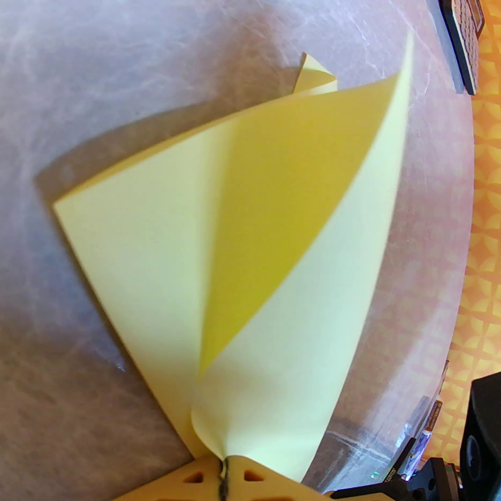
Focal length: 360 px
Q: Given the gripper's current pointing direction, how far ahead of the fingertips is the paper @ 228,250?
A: 0.7cm
